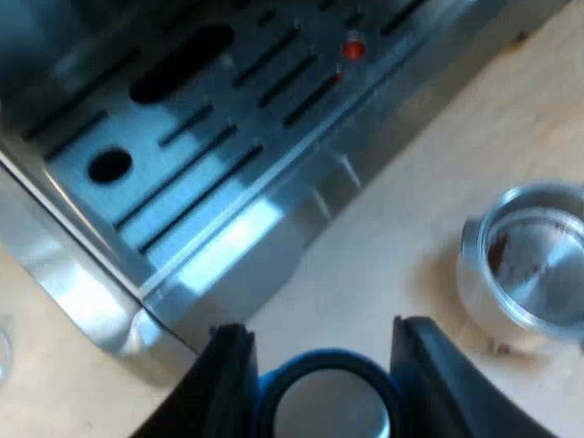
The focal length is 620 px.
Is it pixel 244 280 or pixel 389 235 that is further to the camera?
pixel 389 235

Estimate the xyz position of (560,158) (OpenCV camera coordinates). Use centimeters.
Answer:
(13.0, -2.9, 30.0)

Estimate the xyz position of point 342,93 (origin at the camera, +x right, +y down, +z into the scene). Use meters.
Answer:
(0.022, -0.053, 0.265)

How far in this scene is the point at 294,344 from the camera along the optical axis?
0.276 metres

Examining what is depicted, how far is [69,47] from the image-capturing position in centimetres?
28.5

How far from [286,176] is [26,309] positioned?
14.5 cm

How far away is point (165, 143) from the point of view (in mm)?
263

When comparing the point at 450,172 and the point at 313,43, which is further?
the point at 450,172

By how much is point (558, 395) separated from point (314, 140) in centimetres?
14.5

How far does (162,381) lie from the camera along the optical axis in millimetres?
254

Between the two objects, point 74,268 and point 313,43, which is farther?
point 313,43

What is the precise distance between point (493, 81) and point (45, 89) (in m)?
0.217

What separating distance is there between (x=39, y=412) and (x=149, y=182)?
0.378 ft

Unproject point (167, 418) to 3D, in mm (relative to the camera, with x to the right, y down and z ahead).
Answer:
(-17, 27, 83)

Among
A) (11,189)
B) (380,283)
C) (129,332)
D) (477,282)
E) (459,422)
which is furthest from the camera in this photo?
(380,283)

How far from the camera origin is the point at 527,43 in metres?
0.331

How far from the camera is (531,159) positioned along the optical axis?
30.2 centimetres

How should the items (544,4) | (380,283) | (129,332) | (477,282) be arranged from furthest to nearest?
(544,4) > (380,283) > (129,332) > (477,282)

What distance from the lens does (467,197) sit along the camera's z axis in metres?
0.297

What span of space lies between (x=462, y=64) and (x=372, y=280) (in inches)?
4.21

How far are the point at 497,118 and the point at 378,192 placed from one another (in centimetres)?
7.2

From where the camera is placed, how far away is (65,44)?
11.13 inches

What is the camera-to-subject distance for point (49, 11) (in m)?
0.267
